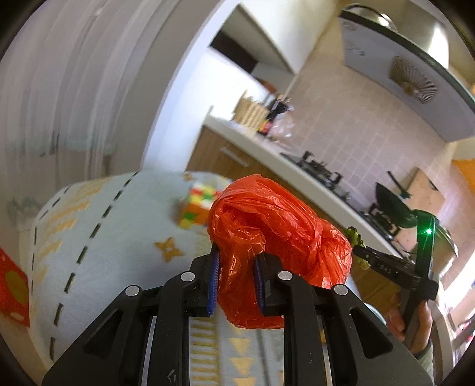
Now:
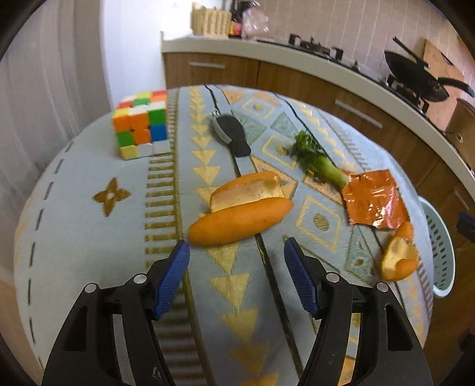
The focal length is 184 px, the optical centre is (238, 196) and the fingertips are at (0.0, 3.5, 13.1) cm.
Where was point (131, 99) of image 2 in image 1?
[199, 188]
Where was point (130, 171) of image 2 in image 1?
[184, 238]
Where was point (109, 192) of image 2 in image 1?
[167, 246]
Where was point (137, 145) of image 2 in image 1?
[194, 223]
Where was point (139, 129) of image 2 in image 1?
[201, 216]
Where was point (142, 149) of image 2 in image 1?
[195, 226]
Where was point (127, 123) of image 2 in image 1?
[198, 209]
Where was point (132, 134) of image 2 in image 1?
[196, 216]
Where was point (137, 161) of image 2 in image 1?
[188, 233]
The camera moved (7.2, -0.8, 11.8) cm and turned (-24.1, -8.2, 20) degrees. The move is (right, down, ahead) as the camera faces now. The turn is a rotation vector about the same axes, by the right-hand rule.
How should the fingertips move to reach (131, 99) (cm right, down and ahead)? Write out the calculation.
Match in image 1: (199, 188)
Lens distortion: too large to triangulate
Estimated depth: about 15.2 cm
Right of the camera: about -11.5 cm
Down from the camera: about -10.5 cm
Offset = (right, down, depth) - fingertips = (-11.5, -10.5, 15.2) - (0.0, 3.5, 13.1) = (-11.5, -14.0, 2.1) cm
Between the fingers? no
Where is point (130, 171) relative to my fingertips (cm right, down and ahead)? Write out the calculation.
Match in image 1: (184, 238)
Lens distortion: too large to triangulate
Estimated depth: about 16.1 cm
Right of the camera: about -10.9 cm
Down from the camera: about -2.5 cm
Offset = (right, down, depth) - fingertips = (-10.9, -2.5, 16.1) - (0.0, 3.5, 13.1) = (-10.9, -6.0, 3.0) cm
Between the fingers? no
